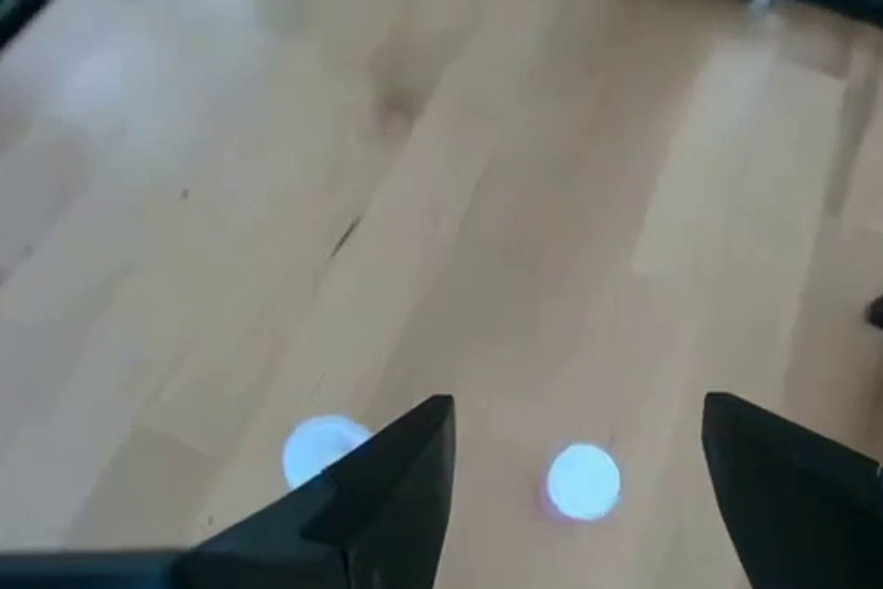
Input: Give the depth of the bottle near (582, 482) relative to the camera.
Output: approx. 8.4 in
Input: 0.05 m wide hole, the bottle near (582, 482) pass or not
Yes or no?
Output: yes
